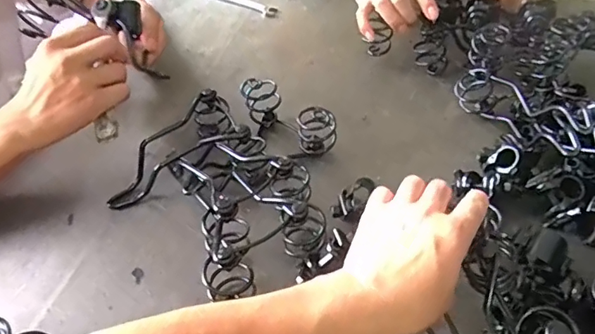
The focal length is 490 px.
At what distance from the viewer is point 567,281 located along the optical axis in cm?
43.1

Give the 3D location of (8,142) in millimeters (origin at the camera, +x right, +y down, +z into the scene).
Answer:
(-294, -25, 498)

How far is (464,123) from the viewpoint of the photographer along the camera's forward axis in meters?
0.624

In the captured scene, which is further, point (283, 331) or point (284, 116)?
point (284, 116)

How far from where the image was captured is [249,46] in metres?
0.777

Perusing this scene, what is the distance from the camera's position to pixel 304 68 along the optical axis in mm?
737

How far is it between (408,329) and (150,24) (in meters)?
0.477

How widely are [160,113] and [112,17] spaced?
13.6cm

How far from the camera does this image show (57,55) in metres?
0.496

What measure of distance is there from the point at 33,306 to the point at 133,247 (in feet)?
0.342

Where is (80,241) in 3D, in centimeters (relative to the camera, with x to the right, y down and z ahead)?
(-23.1, 7.9, 52.1)

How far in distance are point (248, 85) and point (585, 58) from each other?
0.482 metres

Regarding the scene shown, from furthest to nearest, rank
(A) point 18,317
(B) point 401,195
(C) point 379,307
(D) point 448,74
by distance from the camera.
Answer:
(D) point 448,74
(A) point 18,317
(B) point 401,195
(C) point 379,307

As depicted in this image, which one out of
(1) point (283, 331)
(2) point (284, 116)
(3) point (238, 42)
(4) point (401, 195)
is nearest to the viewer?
(1) point (283, 331)

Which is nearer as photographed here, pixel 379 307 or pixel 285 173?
pixel 379 307

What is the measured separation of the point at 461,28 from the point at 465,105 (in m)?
0.126

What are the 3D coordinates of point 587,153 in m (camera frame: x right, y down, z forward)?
(0.312, -0.015, 0.526)

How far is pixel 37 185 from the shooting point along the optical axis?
57.8cm

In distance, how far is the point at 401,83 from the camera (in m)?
0.694

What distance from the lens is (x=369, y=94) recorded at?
2.226ft

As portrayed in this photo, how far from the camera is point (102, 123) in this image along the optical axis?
1.730ft

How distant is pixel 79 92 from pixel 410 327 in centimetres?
39.3

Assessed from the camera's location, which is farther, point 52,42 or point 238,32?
point 238,32
